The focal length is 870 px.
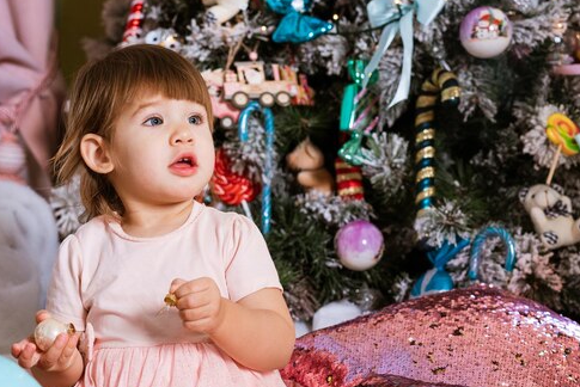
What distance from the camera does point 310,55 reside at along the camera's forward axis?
165cm

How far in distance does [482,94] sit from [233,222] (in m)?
0.76

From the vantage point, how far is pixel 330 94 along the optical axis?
174 cm

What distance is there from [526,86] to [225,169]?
61 cm

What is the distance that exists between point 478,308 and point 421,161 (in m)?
0.59

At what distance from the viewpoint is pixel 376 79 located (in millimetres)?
1617

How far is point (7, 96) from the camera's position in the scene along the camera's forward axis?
6.36 ft

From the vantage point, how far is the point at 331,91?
5.64 ft

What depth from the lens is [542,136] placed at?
1.56m

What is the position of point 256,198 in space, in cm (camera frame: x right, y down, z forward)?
(-7, 1, 174)

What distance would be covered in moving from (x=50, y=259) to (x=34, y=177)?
29 cm

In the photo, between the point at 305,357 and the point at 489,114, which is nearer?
the point at 305,357

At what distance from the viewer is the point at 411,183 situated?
1685 millimetres

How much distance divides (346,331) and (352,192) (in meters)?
0.66

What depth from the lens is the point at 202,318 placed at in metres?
0.80

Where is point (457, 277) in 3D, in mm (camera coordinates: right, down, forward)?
(305, 154, 1581)

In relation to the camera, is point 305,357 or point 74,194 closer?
point 305,357

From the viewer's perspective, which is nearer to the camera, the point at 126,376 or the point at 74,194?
the point at 126,376

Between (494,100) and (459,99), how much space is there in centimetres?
9

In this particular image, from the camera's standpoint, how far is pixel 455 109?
1688 millimetres

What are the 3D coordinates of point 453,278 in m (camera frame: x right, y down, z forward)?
(0.30, 0.16, 1.59)
